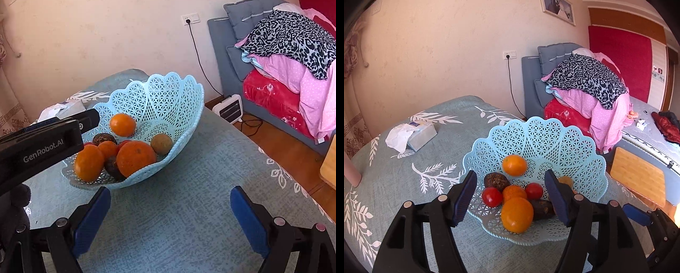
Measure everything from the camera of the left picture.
Prompt: Which is the far one, the brownish round fruit seen at (162, 144) or the orange seen at (122, 124)?
Response: orange

Prompt: Figure out the depth difference between pixel (69, 52) and the closer light blue lattice basket seen at (171, 98)
In cm, please. Leave out the unit.
Response: 64.4

Prompt: Which sits closer to the camera, pixel (262, 202) or pixel (65, 60), in this frame?
Response: pixel (262, 202)

Prompt: How far into the scene is pixel (232, 42), counting from the camera? In cm, please. Leave out the unit.
Response: 122.9

Prompt: need distance pixel (126, 173) to the light blue lattice basket seen at (171, 98)
In cm, please. Leave out the unit.
Response: 14.9

Prompt: From the camera, how far is pixel (203, 206)? In cm, please. Leave out the unit.
Response: 13.0

